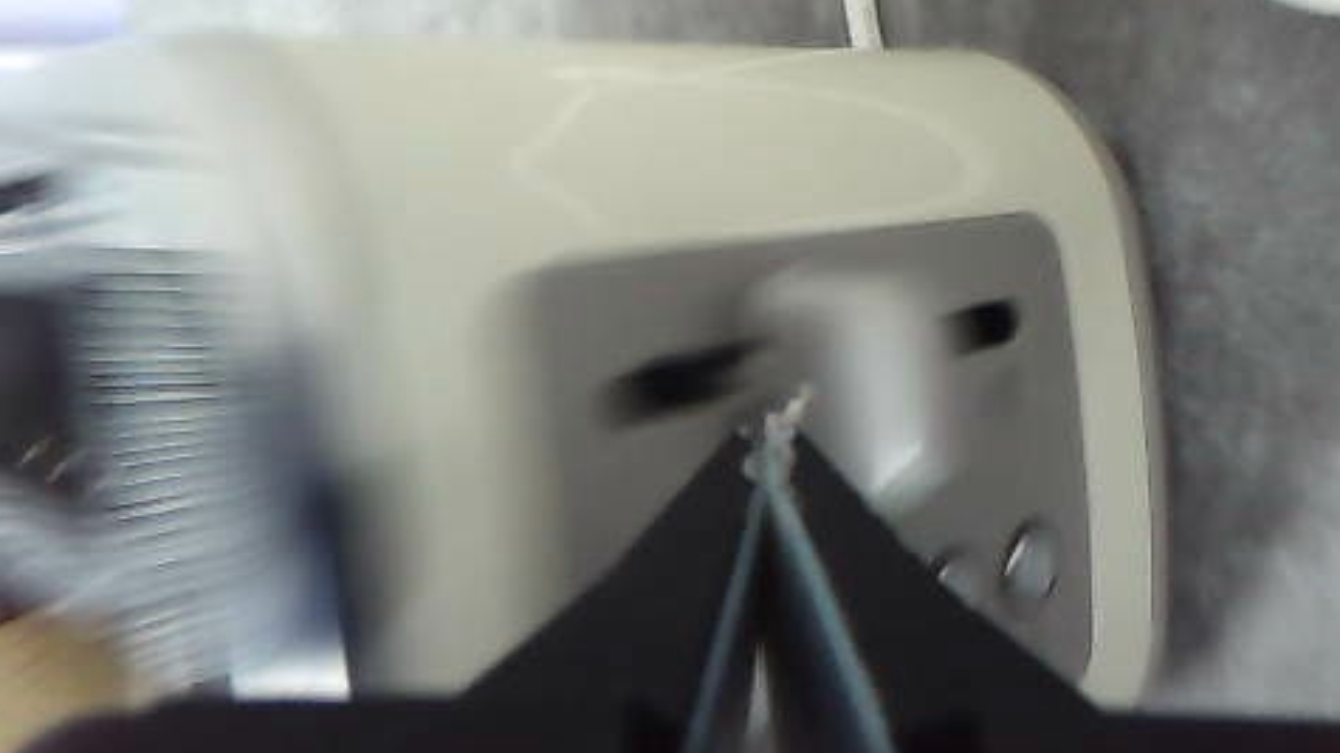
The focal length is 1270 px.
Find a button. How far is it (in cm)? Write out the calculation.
Pixel: (1033, 559)
Edge pixels: (1031, 523), (1031, 604)
Span in the image = 604 - 523 = 81 px
Actual span ~ 1.4 cm
Distance = focal length * actual span / span in the image = 1270 * 1.4 / 81 = 22.0 cm
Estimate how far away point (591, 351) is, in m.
0.16
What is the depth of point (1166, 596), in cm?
25.8
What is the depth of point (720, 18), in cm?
38.9
